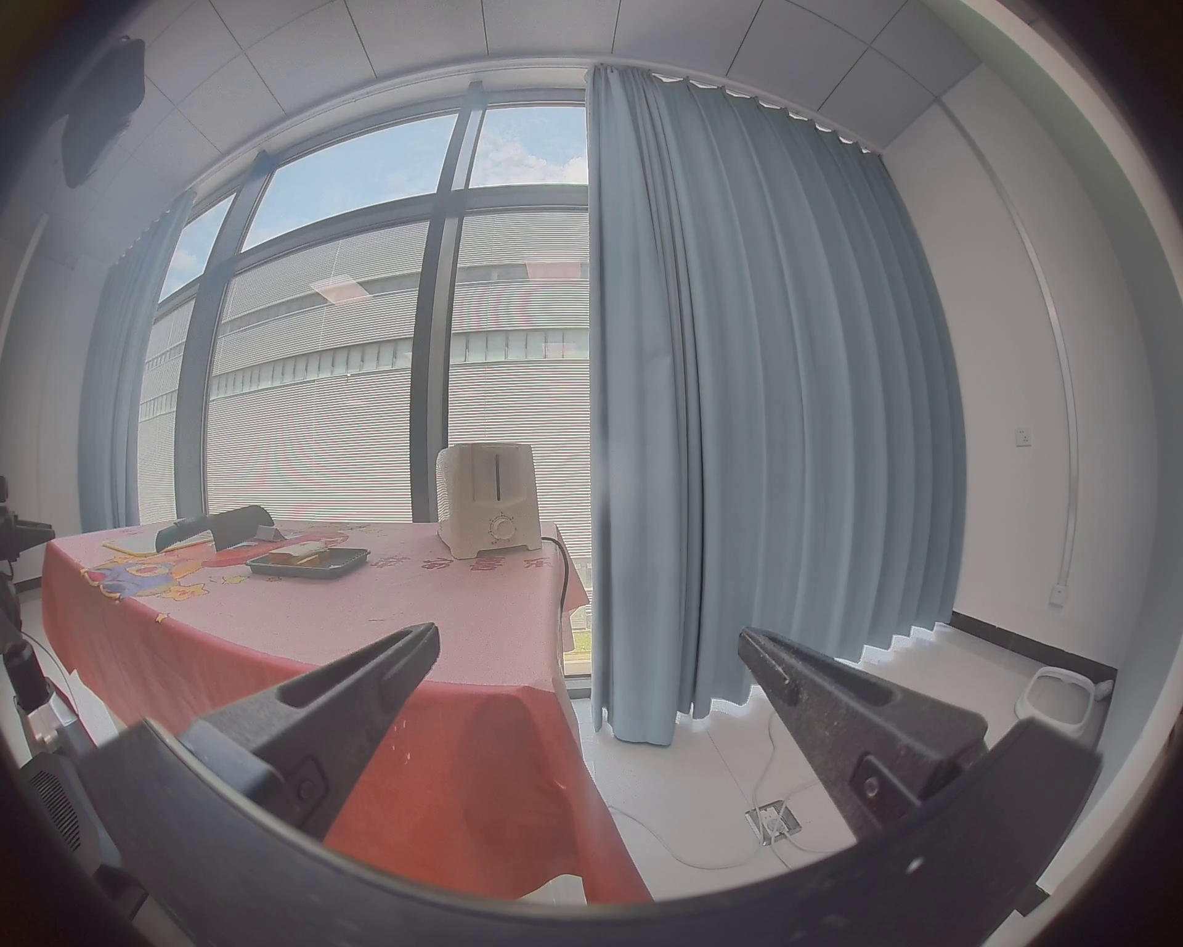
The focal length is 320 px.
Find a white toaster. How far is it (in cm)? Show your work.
Position in the image: (487, 491)
Edge pixels: (481, 442), (491, 549)
Apparent size = √((491 − 481)² + (549 − 442)²) = 107 px
Actual size ≈ 15.2 cm
Distance = focal length × actual size / apparent size = 320 × 15.2 / 107 = 45.5 cm
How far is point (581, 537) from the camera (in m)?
1.083
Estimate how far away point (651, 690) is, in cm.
85.3
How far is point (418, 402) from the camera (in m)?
0.968
